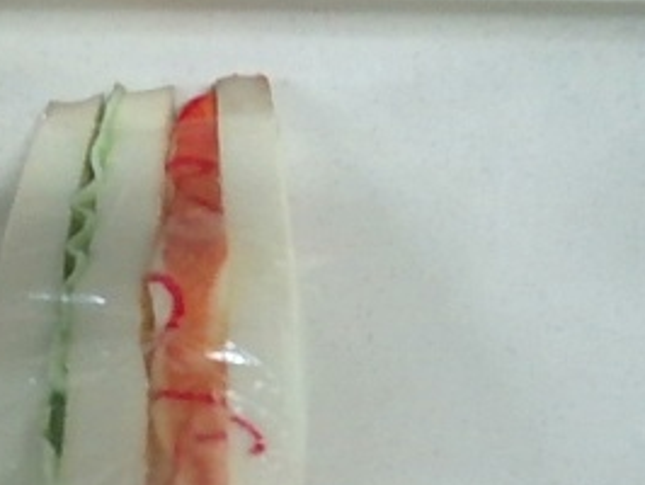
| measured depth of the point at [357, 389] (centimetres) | 21.6 |
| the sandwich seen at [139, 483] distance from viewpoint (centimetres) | 12.2 |
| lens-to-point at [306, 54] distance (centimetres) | 20.5 |
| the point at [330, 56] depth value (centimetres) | 20.6 |
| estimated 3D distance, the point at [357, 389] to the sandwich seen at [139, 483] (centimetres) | 9.9 |
